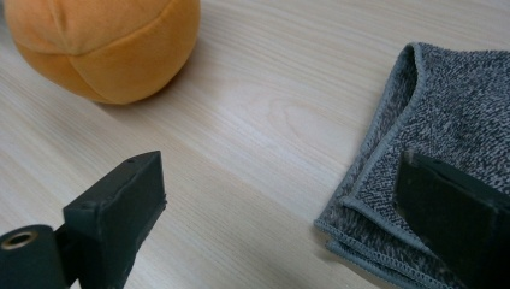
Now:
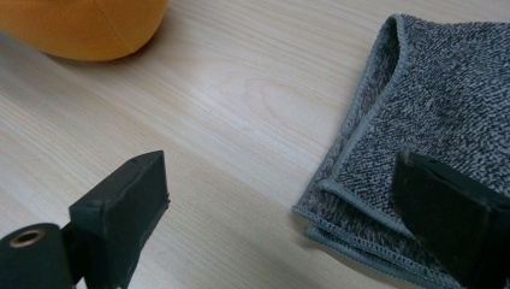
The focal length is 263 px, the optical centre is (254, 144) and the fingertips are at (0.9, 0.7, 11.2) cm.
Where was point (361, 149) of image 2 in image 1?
[380, 169]
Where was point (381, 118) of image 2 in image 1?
[400, 139]
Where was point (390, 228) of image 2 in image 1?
[409, 244]
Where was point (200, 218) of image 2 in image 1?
[227, 228]
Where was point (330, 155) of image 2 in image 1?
[350, 173]
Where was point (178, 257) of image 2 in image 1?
[206, 264]
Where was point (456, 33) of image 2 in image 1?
[472, 60]
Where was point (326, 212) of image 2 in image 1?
[347, 227]
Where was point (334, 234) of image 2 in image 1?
[355, 248]
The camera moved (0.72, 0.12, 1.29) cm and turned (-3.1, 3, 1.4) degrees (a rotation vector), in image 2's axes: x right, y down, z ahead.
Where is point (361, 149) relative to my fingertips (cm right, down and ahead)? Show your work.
In image 1: (380, 169)
Lens distortion: small
With the camera's turn undone = (380, 169) rotated by (3.1, -3, -1.4) degrees = (363, 151)
Disparity in x = 363 - 361 = 2 px, too small to triangulate
Estimated depth: about 14.8 cm
Right of the camera = (x - centre x) * depth / focal length = (361 - 254) * 14.8 / 263 = 6.0 cm
Down from the camera = (y - centre y) * depth / focal length = (149 - 144) * 14.8 / 263 = 0.3 cm
Offset = (right, down, depth) - fingertips = (6.0, 0.3, 14.8) - (0.9, 0.7, 11.2) = (5.1, -0.4, 3.6) cm
Between the fingers? no
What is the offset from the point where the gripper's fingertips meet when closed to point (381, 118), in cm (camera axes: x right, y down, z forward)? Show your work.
In image 1: (400, 139)
Lens distortion: small
With the camera's turn undone = (400, 139) rotated by (3.1, -3, -1.4) degrees = (383, 122)
Disparity in y = 122 - 118 = 4 px, too small to triangulate
Estimated depth: about 15.5 cm
Right of the camera = (x - centre x) * depth / focal length = (381 - 254) * 15.5 / 263 = 7.5 cm
Down from the camera = (y - centre y) * depth / focal length = (118 - 144) * 15.5 / 263 = -1.5 cm
Offset = (right, down, depth) - fingertips = (7.5, -1.5, 15.5) - (0.9, 0.7, 11.2) = (6.6, -2.2, 4.3) cm
Between the fingers? no
